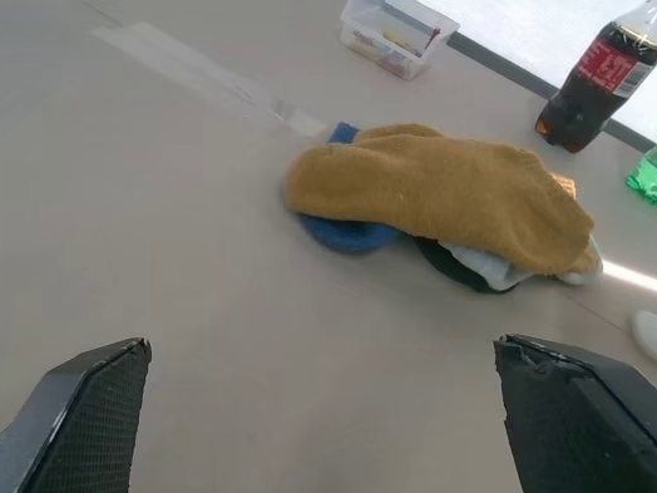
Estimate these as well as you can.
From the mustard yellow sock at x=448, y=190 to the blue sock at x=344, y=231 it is 2.5 inches.
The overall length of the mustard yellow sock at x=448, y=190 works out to 6.9 inches.
